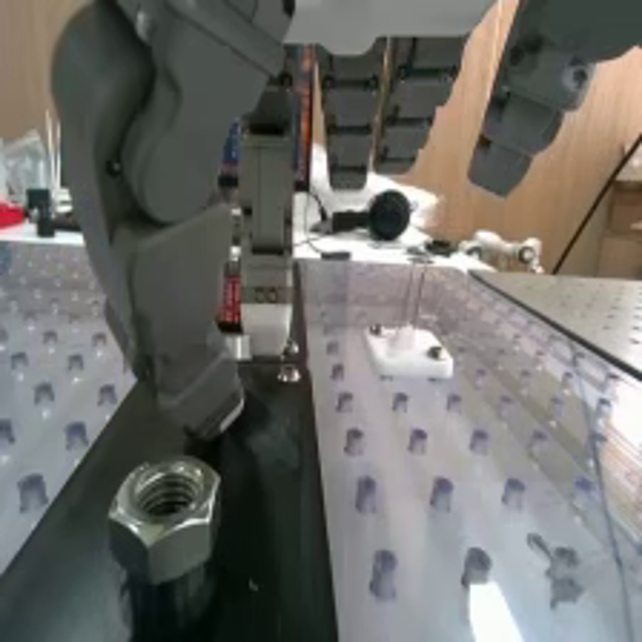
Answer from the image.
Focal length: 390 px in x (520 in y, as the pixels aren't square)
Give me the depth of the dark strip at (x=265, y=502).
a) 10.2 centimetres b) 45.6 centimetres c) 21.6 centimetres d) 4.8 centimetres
a
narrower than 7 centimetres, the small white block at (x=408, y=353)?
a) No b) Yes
b
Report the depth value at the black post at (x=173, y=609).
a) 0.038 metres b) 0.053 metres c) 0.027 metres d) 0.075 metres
d
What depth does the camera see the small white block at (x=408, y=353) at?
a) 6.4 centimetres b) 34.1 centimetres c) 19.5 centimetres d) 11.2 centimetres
c
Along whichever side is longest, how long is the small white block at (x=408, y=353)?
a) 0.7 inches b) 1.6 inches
b
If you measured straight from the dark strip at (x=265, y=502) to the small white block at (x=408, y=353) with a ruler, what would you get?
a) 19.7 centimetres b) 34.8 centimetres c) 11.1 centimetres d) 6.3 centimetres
c
